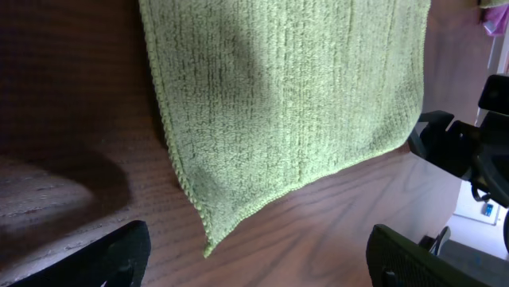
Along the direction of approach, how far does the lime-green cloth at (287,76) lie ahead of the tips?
Roughly 8.3 centimetres.
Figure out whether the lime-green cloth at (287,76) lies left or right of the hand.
Right.
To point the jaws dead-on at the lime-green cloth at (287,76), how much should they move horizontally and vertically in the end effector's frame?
1.9 centimetres right, 4.1 centimetres up.
